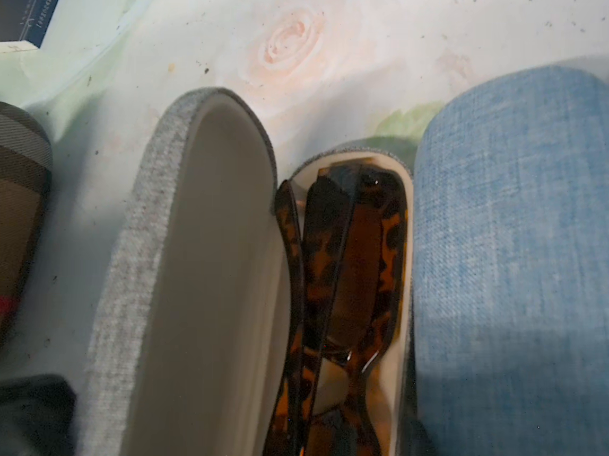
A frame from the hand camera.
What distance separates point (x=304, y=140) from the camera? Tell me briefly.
About 18.0 centimetres.

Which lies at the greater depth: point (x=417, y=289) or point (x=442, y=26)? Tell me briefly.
Probably point (x=442, y=26).

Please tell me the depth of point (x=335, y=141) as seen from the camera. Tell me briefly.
Approximately 17.0 centimetres.

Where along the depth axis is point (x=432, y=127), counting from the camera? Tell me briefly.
Estimated at 10.9 centimetres.

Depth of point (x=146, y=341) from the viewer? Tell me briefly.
Estimated at 7.9 centimetres.

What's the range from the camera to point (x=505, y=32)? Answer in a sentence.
I'd say 13.6 centimetres.

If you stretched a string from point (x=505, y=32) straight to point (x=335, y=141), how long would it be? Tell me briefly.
roughly 8.5 centimetres

